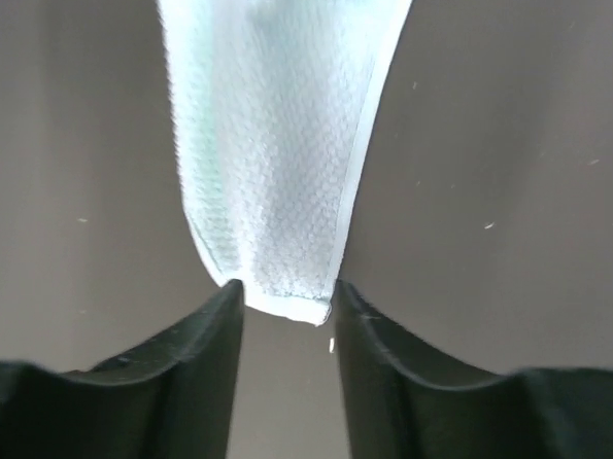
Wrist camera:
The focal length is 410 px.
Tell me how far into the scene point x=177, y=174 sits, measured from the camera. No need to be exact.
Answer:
192 millimetres
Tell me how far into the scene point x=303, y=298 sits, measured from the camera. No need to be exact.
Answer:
186 millimetres
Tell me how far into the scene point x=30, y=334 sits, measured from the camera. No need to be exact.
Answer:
227 millimetres
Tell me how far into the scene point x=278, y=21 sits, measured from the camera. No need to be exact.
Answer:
156 millimetres
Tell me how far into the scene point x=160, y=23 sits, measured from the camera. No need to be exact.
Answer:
179 millimetres
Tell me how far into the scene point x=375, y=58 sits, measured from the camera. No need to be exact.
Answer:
165 millimetres
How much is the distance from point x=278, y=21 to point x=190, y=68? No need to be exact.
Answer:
41 millimetres
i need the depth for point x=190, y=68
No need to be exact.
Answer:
164 millimetres
